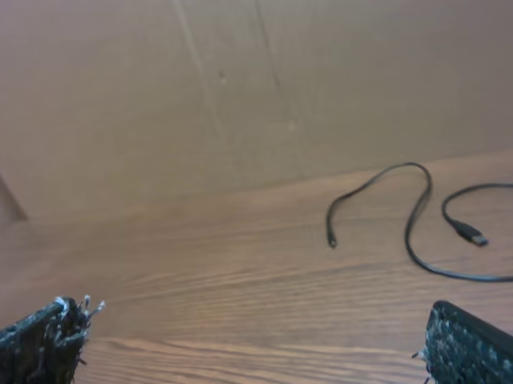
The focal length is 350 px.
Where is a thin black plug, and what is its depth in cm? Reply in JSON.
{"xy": [468, 233], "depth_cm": 40.2}
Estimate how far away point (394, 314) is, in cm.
34.4
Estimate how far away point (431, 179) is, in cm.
53.7
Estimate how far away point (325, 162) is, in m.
0.65
